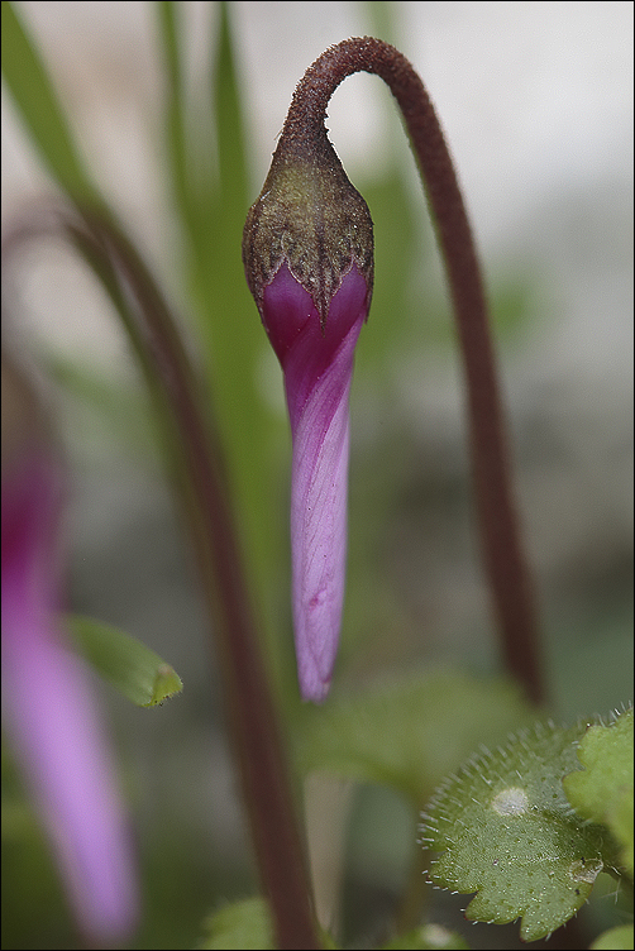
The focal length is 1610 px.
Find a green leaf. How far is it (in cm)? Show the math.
Pixel: (407, 730)
Edges: (296, 750), (529, 707)
Size in the image = √((529 − 296)² + (750 − 707)²) = 237 px
True size ≈ 1.4 cm
Depth = focal length × true size ÷ size in the image = 1610 × 1.4 ÷ 237 = 9.5 cm
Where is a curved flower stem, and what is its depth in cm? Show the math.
Pixel: (471, 330)
Edges: (364, 37), (542, 699)
Size in the image = √((542 − 364)² + (699 − 37)²) = 686 px
True size ≈ 3.4 cm
Depth = focal length × true size ÷ size in the image = 1610 × 3.4 ÷ 686 = 8.0 cm
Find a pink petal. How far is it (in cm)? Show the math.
Pixel: (316, 458)
Edges: (286, 268), (316, 701)
Size in the image = √((316 − 286)² + (701 − 268)²) = 434 px
True size ≈ 1.8 cm
Depth = focal length × true size ÷ size in the image = 1610 × 1.8 ÷ 434 = 6.7 cm
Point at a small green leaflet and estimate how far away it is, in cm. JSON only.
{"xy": [124, 662], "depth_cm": 7.1}
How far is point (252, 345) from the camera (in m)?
0.125
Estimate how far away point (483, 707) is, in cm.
9.4
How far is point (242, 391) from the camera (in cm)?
12.4
